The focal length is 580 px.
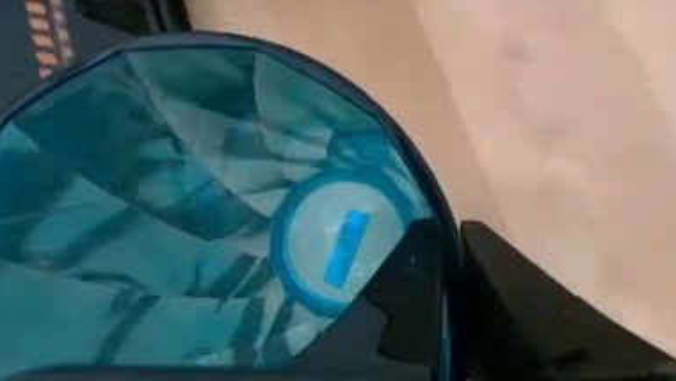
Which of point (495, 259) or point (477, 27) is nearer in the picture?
point (495, 259)

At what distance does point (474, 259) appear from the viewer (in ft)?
0.285

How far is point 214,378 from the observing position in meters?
0.037

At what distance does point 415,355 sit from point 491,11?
0.899ft

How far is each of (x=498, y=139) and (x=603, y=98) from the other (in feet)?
0.184

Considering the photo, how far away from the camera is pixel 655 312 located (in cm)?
25.6

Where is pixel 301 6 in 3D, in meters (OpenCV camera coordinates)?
(-0.022, -0.117, 0.363)

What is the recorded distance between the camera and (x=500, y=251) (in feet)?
0.290

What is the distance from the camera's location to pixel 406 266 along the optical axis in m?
0.083

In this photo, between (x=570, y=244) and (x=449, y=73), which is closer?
(x=570, y=244)

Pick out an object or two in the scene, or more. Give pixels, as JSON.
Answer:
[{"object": "translucent teal-green tumbler", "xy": [184, 244]}]

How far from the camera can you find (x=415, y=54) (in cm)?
32.1

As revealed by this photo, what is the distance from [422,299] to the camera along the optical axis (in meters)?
0.073

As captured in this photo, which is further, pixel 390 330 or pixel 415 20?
pixel 415 20

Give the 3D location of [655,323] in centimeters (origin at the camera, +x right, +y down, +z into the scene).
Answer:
(14.7, 6.2, 25.6)

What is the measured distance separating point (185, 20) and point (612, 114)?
0.955ft

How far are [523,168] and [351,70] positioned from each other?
0.120 metres

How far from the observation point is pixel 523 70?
28.9 cm
